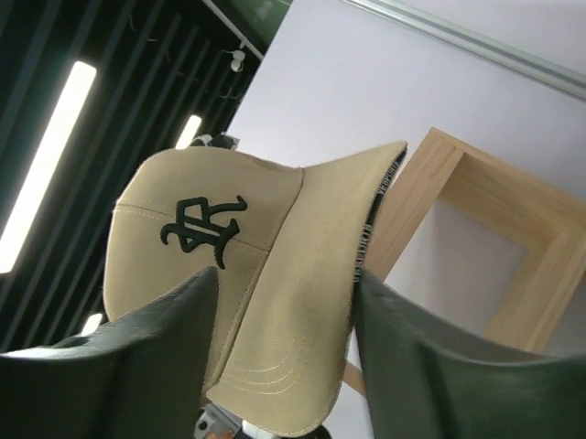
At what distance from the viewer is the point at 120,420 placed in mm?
64

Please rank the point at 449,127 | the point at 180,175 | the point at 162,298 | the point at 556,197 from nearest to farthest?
the point at 162,298, the point at 180,175, the point at 556,197, the point at 449,127

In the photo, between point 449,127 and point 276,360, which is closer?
point 276,360

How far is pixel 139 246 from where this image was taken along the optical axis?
0.692 ft

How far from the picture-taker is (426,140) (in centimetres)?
56.6

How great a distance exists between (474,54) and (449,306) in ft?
1.669

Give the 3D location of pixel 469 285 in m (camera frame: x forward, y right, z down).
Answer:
(0.731, 0.362, 0.130)

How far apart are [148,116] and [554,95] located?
2034 millimetres

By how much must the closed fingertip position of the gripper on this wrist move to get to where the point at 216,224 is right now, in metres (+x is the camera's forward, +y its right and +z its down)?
(0.056, -0.040, -0.019)

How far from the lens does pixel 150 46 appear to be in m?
1.888

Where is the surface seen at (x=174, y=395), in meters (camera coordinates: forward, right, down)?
(0.089, -0.030, 0.043)

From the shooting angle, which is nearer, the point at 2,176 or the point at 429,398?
the point at 429,398

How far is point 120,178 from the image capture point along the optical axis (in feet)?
7.222

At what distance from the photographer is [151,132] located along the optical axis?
7.267 ft

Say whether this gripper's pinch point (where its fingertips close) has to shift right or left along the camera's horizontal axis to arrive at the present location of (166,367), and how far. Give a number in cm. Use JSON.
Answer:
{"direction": "left", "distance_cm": 2.6}

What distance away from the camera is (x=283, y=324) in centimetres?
16.1

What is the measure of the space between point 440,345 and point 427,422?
0.014 metres

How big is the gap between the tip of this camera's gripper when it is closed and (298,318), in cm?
2.3

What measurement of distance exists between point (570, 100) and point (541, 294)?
37.5 centimetres

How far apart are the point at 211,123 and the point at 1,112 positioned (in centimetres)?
134.0

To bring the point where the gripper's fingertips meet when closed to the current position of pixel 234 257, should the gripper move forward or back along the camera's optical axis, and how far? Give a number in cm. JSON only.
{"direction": "forward", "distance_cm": 4.8}

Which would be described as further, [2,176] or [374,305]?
[2,176]

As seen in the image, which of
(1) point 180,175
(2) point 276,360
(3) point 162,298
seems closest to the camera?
(3) point 162,298

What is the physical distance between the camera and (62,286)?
2269 millimetres

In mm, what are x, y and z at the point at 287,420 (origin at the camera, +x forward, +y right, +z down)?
(151, -2, 84)

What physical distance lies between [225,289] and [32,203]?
207.4cm

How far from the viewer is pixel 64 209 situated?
6.512 ft
